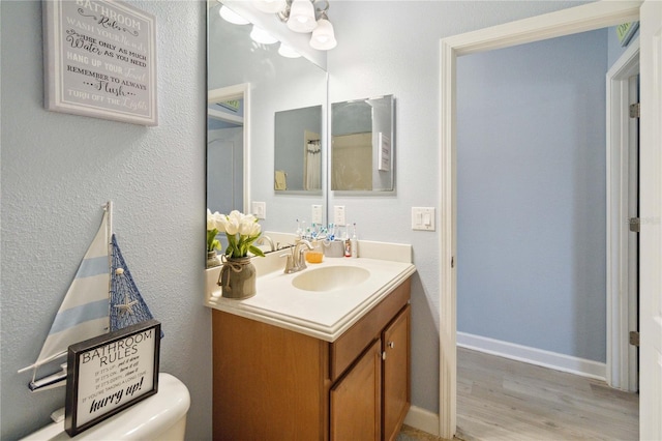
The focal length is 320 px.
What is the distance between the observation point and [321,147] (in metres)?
2.00

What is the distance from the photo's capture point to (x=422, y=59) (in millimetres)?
1661

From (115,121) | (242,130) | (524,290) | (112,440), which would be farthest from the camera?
(524,290)

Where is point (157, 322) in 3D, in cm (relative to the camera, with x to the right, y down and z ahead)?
(-49, 29, 90)

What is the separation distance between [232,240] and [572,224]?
235cm

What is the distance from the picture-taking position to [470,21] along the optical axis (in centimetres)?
156

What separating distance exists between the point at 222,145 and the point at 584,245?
2.45m

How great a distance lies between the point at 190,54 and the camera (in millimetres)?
1122

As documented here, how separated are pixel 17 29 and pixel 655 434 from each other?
2.24m

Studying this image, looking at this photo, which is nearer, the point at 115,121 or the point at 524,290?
the point at 115,121

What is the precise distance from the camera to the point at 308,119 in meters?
1.87

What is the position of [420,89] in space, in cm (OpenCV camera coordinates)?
(47, -69, 167)

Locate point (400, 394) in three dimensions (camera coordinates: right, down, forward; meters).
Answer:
(0.35, 0.87, 1.59)

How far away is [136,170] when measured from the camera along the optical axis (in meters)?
0.96

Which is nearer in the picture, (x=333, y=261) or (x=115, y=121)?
(x=115, y=121)

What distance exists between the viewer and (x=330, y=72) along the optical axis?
6.40 ft

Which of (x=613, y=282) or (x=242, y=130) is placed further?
(x=613, y=282)

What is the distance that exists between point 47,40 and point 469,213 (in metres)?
2.65

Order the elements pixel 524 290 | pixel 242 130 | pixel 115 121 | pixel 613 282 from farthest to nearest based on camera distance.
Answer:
pixel 524 290 > pixel 613 282 > pixel 242 130 > pixel 115 121

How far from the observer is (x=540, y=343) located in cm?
240

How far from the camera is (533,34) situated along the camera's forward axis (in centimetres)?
144

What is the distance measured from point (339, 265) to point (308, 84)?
3.44ft

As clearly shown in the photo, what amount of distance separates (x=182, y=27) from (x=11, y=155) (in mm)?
665
